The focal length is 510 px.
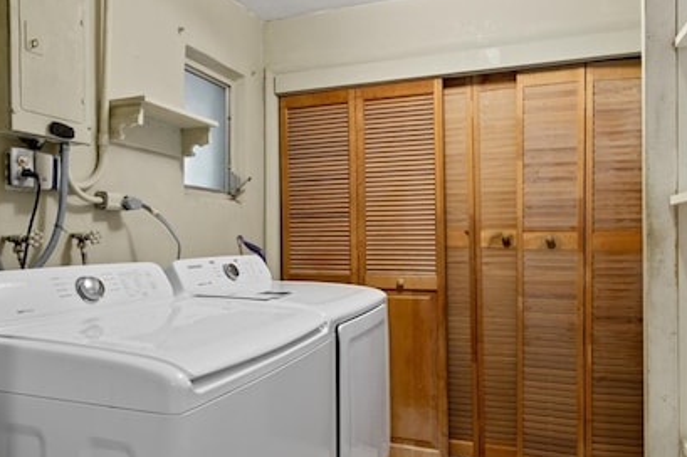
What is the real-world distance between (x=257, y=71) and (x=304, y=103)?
12.7 inches

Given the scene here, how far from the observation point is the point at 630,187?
2.27 metres

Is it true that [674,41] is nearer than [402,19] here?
Yes

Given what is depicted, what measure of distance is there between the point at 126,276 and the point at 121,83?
0.76 metres

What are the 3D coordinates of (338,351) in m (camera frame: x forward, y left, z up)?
(1.48, 0.02, -0.36)

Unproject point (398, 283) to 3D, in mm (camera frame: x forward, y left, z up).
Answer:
(2560, -280, -279)

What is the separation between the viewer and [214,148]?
8.52ft

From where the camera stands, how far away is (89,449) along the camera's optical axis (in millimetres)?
877

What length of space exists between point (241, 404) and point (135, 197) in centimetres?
120

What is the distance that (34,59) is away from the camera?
4.82 feet

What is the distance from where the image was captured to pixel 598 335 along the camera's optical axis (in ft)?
7.54

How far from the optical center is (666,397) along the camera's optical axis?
1.17 meters

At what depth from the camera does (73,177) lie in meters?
1.68

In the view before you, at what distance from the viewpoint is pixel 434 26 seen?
257 cm

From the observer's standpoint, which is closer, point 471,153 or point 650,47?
point 650,47

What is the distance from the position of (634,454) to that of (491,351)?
74 centimetres

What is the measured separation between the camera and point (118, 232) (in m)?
1.86

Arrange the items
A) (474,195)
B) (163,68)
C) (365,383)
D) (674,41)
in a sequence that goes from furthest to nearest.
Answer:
(474,195), (163,68), (365,383), (674,41)

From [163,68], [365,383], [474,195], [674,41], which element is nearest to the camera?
[674,41]

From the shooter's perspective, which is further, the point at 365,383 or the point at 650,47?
the point at 365,383

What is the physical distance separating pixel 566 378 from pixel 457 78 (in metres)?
1.55

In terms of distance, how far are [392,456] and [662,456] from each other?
1.58 metres

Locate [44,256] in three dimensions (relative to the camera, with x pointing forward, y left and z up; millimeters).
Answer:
(1460, 866, -82)
